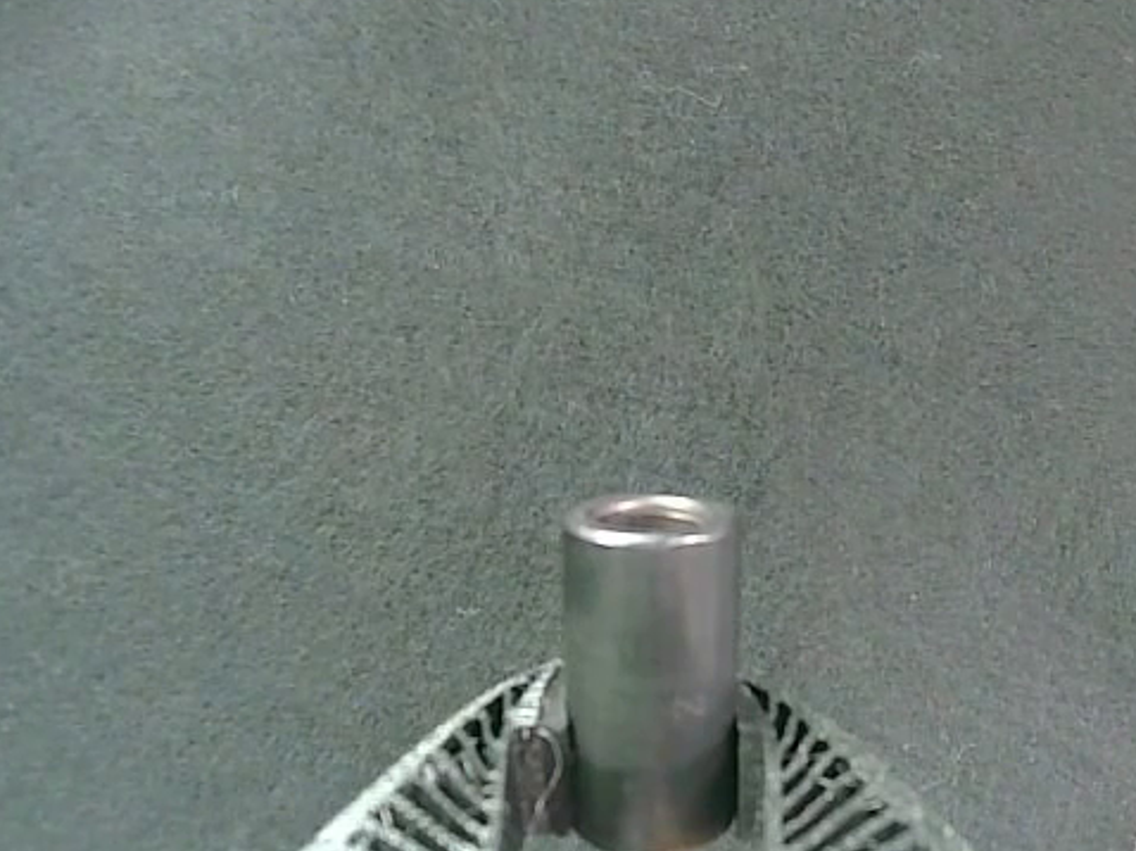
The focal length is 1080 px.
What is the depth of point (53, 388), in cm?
19.3
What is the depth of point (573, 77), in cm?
25.4
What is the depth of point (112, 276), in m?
0.205
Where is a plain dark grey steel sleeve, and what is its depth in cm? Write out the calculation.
Position in the image: (649, 619)
Edge pixels: (566, 673), (735, 673)
Size in the image = 735 - 566 = 169 px
Physical size ≈ 1.9 cm
Depth = focal length · physical size / size in the image = 1080 · 1.9 / 169 = 12.1 cm
